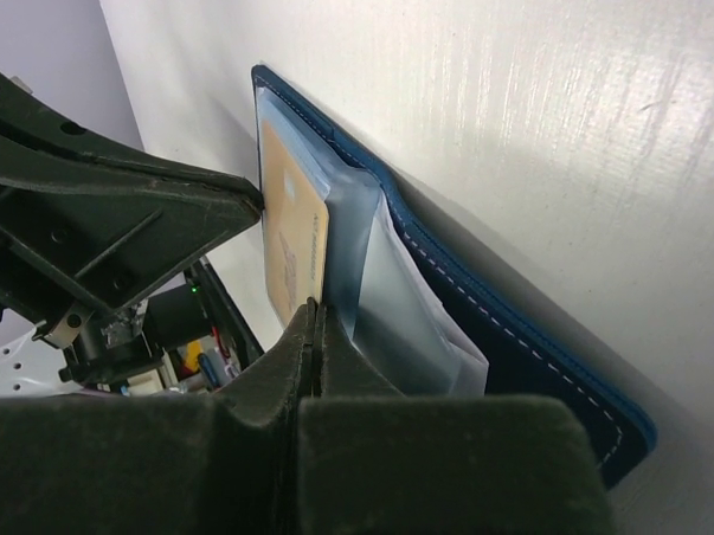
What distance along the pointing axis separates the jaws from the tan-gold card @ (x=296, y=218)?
1.8 centimetres
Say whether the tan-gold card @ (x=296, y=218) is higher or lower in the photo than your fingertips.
higher
